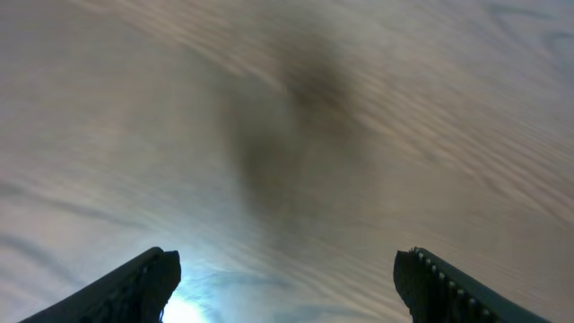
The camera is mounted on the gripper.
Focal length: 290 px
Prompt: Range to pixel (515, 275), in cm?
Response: 33cm

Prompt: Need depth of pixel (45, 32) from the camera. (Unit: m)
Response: 0.29m

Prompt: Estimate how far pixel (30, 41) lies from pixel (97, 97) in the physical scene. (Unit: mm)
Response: 85mm

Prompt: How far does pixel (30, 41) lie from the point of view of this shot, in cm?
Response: 28cm

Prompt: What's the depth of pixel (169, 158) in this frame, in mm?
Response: 288mm

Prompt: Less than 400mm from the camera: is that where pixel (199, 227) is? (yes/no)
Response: Yes

